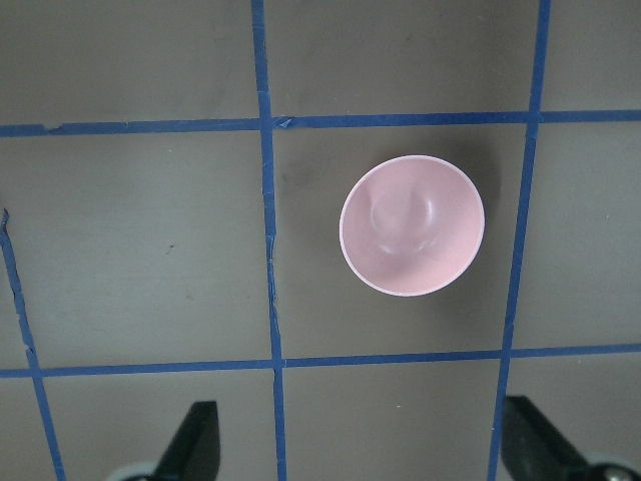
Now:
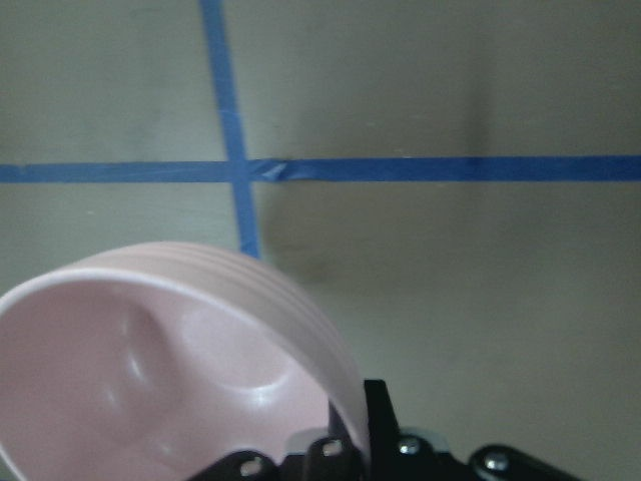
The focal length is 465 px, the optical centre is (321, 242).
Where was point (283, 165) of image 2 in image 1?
[290, 120]
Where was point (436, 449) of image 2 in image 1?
on the gripper
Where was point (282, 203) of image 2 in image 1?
[289, 141]
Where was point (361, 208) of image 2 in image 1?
[329, 142]
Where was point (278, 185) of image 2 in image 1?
[287, 131]
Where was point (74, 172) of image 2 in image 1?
[163, 126]
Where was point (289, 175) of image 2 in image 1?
[293, 125]
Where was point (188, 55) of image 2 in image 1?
[242, 62]
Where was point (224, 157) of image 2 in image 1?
[258, 116]
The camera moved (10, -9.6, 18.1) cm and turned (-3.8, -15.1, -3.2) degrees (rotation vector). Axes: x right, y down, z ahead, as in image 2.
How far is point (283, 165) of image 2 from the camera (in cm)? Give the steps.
Match in image 1: (290, 120)
Lens distortion: small
Without the rotation = (290, 120) rotated by (3.8, 15.1, 3.2) degrees = (423, 85)
Parallax in x = 423 - 283 = 140 px
Pixels from centre = 423 - 321 = 102 px
Depth = (focal length * move right - pixels from centre * move ahead) / parallax = (465 * 10 - 102 * 18.1) / 140 = (4650 - 1846.2) / 140 = 2803.8 / 140 = 20.0 cm
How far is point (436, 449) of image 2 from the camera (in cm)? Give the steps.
Match in image 1: it moves with the camera, so can't triangulate
Depth by eye ~ 11.6 cm
